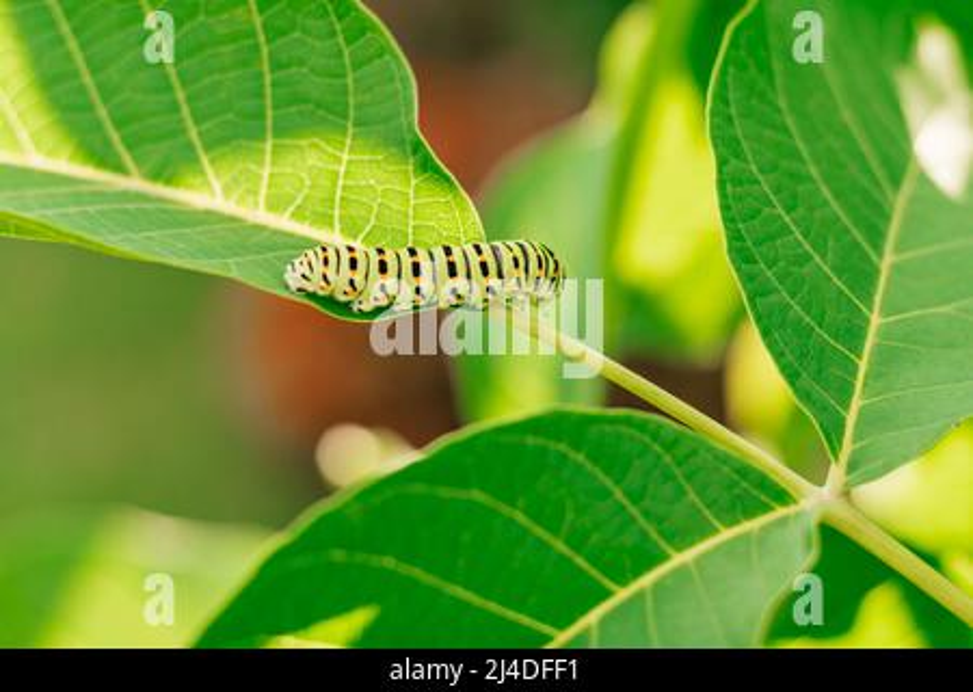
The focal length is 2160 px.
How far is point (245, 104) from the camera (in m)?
0.302
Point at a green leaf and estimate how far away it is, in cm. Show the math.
Pixel: (539, 546)
Endpoints: (206, 632), (811, 520)
Span in the image = √((811 − 206)² + (632 − 520)²) = 615 px
Real span ≈ 8.5 cm
Distance = focal length × real span ÷ span in the image = 2160 × 8.5 ÷ 615 = 29.9 cm
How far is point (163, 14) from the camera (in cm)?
29.4
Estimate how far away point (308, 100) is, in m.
0.300
